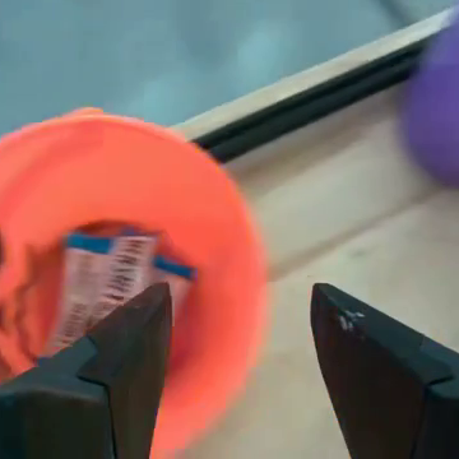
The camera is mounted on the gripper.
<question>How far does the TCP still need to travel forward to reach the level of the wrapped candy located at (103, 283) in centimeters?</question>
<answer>13.8 centimeters</answer>
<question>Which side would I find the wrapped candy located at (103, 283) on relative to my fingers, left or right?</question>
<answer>Left</answer>
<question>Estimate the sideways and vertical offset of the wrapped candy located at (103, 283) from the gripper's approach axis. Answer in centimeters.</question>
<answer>7.7 centimeters to the left, 6.4 centimeters down</answer>
